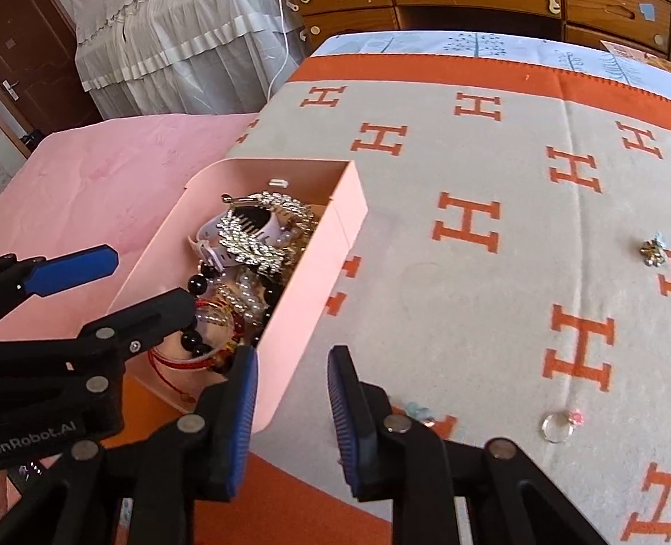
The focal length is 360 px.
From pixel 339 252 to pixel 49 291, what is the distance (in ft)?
0.586

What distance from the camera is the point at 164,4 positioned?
3.227 ft

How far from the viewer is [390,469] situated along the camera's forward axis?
0.235 feet

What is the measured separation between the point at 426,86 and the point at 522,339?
282mm

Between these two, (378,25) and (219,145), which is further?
(378,25)

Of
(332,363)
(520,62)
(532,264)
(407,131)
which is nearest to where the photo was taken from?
(332,363)

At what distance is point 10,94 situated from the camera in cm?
164.0

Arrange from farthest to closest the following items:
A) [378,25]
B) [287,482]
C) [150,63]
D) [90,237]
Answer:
1. [150,63]
2. [378,25]
3. [90,237]
4. [287,482]

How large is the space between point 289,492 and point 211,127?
0.705 meters

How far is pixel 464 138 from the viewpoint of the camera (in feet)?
0.912

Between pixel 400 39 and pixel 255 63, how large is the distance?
0.871 meters

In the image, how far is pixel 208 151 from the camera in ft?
2.026

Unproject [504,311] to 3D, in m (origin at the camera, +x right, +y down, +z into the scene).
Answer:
(0.100, 0.023, 0.192)

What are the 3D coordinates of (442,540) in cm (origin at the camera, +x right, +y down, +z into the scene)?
(2.0, 4.6, 4.6)

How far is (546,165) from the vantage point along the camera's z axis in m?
0.240

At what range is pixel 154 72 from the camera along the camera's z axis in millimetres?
1256

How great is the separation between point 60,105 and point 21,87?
428mm

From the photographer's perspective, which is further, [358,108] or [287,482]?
[358,108]

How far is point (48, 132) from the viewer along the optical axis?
6.718ft

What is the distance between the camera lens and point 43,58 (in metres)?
1.772

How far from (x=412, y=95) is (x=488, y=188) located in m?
0.154

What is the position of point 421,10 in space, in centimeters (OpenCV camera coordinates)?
(28.4, -77.0, 82.2)

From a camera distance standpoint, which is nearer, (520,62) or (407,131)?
(407,131)
